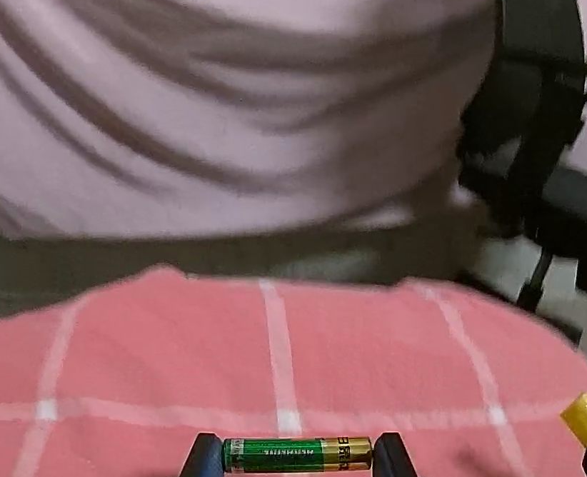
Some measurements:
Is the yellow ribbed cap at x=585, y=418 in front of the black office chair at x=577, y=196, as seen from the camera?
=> yep
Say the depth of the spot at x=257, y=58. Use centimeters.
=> 79.2 centimeters
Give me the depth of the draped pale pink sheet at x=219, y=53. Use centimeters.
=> 77.2 centimeters
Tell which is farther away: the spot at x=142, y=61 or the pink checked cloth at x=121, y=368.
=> the spot at x=142, y=61
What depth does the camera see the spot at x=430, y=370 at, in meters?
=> 0.201 meters
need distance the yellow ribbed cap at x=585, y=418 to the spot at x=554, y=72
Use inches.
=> 20.7 inches
